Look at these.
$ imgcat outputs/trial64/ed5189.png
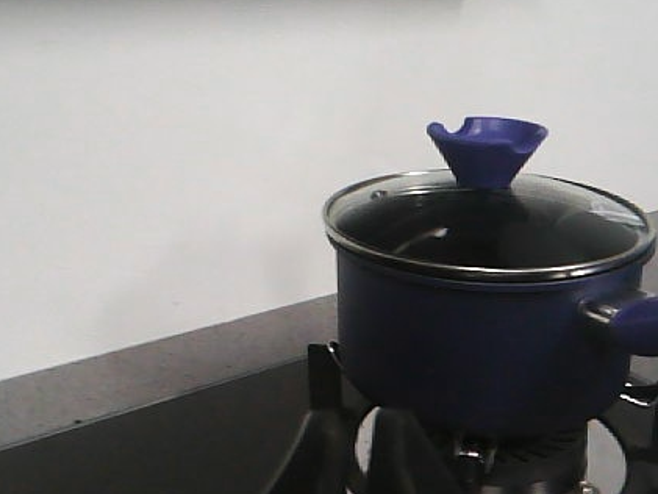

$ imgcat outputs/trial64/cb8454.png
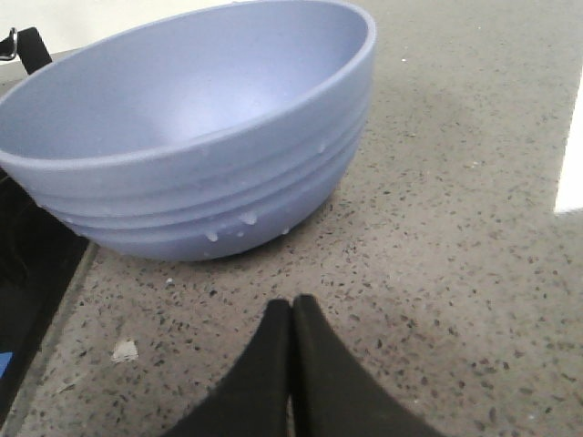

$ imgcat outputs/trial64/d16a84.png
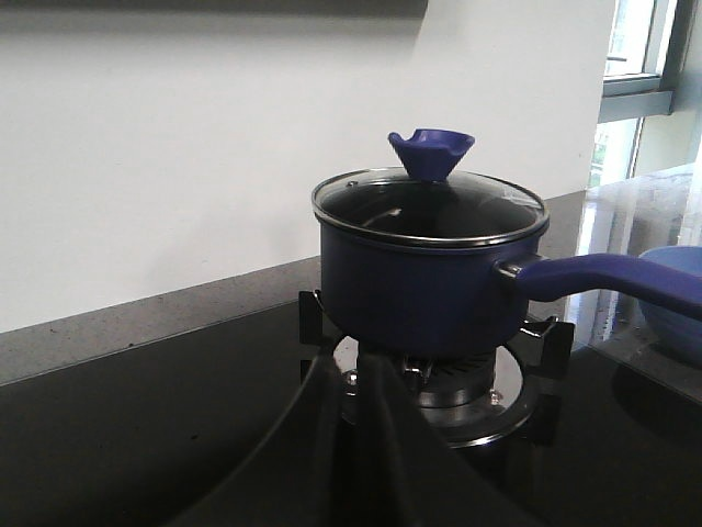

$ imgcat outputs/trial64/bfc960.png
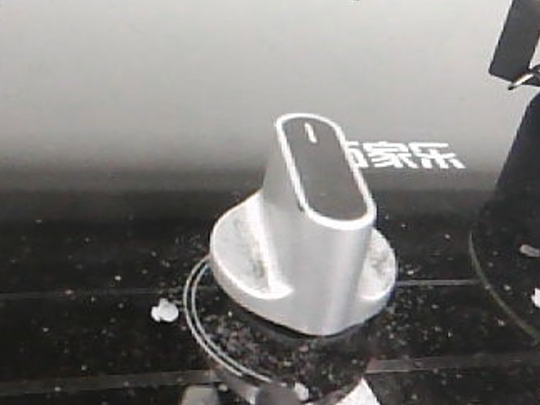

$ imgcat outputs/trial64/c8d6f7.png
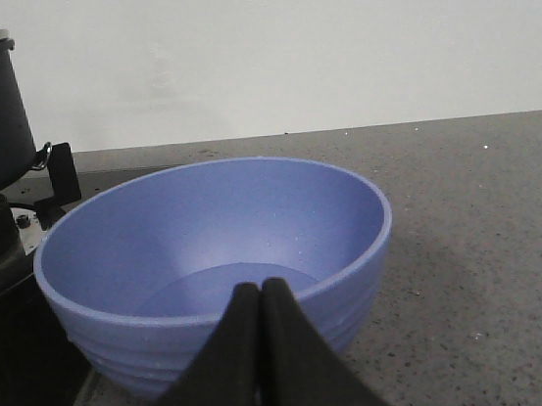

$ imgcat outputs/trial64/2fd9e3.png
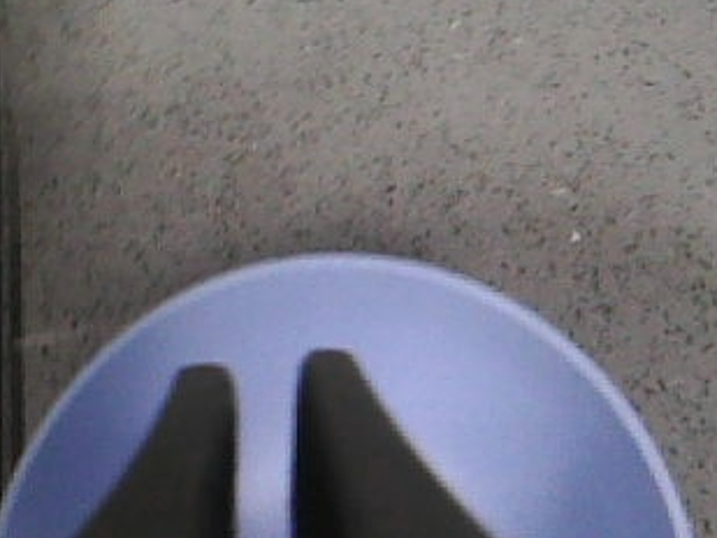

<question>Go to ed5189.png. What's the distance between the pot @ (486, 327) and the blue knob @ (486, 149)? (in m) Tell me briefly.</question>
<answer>Looks like 0.084 m.</answer>
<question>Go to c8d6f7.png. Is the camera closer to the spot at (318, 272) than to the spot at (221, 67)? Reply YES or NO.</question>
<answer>YES</answer>
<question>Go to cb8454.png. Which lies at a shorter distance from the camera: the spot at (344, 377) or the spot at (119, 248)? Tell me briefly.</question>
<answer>Should be the spot at (344, 377).</answer>
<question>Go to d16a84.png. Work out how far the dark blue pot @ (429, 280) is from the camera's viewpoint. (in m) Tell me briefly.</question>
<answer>It's 0.328 m away.</answer>
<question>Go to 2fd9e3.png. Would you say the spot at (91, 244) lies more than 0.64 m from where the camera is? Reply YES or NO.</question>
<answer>NO</answer>
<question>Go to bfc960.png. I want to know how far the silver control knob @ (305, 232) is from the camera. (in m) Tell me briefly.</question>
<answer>That's 0.165 m.</answer>
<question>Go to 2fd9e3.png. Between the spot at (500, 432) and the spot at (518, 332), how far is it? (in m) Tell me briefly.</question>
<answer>roughly 0.036 m</answer>
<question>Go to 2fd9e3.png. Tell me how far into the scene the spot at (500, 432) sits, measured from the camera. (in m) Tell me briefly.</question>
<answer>Estimated at 0.298 m.</answer>
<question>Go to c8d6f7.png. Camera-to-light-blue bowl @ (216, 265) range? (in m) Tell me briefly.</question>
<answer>About 0.282 m.</answer>
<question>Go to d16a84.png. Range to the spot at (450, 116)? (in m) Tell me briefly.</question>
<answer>About 0.715 m.</answer>
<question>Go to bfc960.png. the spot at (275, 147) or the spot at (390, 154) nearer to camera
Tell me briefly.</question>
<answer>That's the spot at (275, 147).</answer>
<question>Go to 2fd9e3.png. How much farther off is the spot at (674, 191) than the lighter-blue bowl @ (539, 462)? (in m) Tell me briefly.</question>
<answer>Depth difference is 0.075 m.</answer>
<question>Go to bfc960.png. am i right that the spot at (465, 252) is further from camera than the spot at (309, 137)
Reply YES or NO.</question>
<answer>YES</answer>
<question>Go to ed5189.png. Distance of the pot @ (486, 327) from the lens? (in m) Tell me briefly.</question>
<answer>It's roughly 0.332 m from the lens.</answer>
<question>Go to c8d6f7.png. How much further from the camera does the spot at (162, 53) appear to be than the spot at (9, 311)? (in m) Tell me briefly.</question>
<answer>0.262 m, approximately.</answer>
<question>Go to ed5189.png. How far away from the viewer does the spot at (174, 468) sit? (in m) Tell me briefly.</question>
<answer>It's roughly 0.452 m from the lens.</answer>
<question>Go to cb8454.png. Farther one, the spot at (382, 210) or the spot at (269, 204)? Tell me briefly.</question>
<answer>It would be the spot at (382, 210).</answer>
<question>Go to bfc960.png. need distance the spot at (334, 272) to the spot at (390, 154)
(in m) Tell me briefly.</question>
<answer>About 0.109 m apart.</answer>
